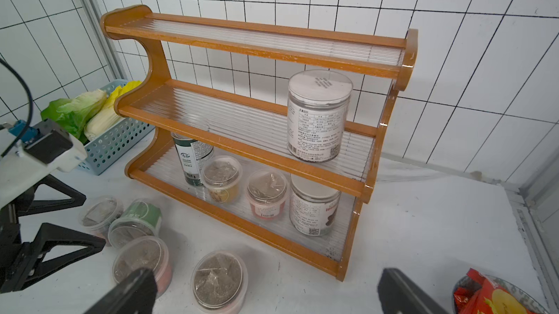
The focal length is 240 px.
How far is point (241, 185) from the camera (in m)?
0.525
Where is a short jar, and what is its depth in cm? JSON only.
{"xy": [319, 89], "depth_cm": 30.2}
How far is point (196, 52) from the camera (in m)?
0.675
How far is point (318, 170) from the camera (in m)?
0.335
